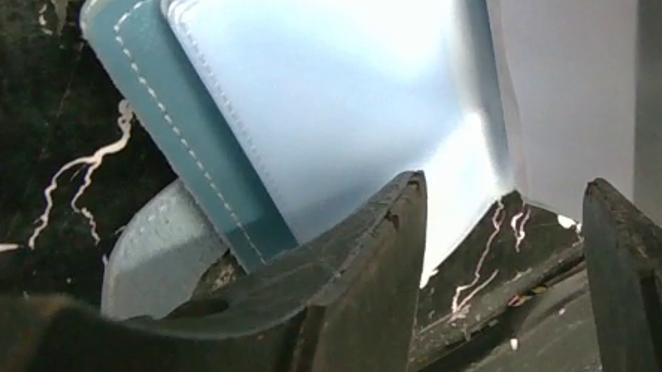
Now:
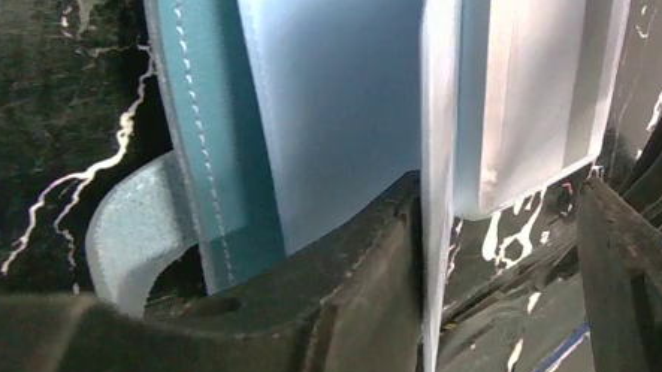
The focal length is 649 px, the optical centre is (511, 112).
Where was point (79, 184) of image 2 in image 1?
[89, 168]
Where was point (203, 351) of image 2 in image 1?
on the gripper
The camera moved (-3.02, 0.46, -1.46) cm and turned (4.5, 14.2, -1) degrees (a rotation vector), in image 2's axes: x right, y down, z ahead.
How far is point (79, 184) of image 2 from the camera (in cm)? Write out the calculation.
Match in image 1: (89, 168)
Lens distortion: small
With the camera's turn undone = (89, 168) rotated by (-4.5, -14.2, 1) degrees = (-200, 229)
Disparity in x = -200 - 79 = -279 px
Pixels from centre = -200 - 511 = -711 px
Depth = (focal length · move right - pixels from centre · move ahead) / disparity = (649 · (-3.02) - (-711) · (-1.46)) / (-279) = (-1959.98 - 1038.06) / (-279) = -2998.04 / (-279) = 10.7 cm
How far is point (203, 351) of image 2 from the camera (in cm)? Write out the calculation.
Match in image 1: it moves with the camera, so can't triangulate
Depth by eye ≈ 4.4 cm
